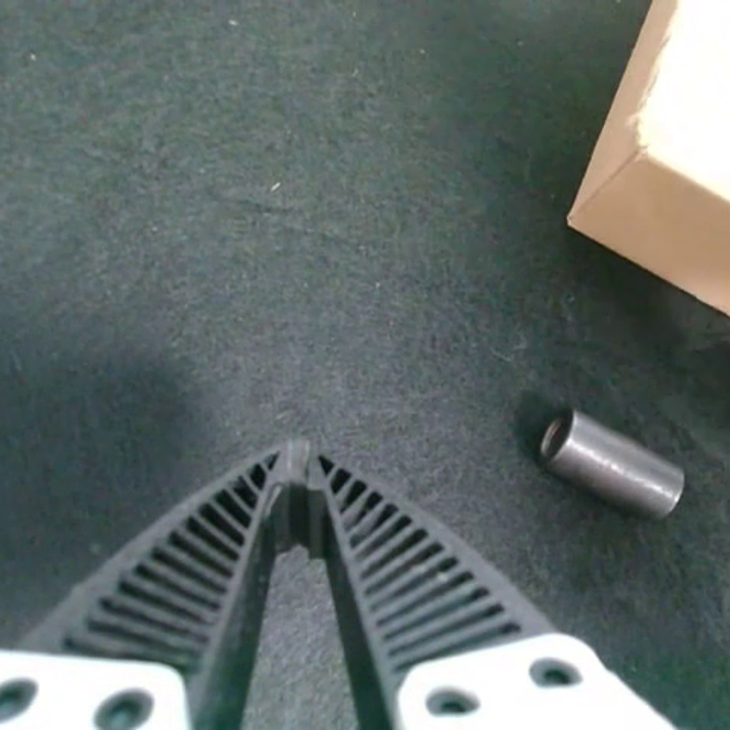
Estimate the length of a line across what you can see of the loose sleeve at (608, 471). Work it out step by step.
True size ≈ 1.6 cm
Opposite edges: (596, 494), (628, 437)
Size in pixels = √((628 - 596)² + (494 - 437)²) = 65 px
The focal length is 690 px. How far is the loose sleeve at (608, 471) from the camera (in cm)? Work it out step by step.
Distance from the camera = focal length × true size / size in pixels = 690 × 1.6 / 65 = 17.0 cm
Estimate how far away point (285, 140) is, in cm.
19.5
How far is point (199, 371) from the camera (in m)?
0.166
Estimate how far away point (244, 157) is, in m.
0.190
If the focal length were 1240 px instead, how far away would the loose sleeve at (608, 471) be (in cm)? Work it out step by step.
Distance from the camera = focal length × true size / size in pixels = 1240 × 1.6 / 65 = 30.5 cm
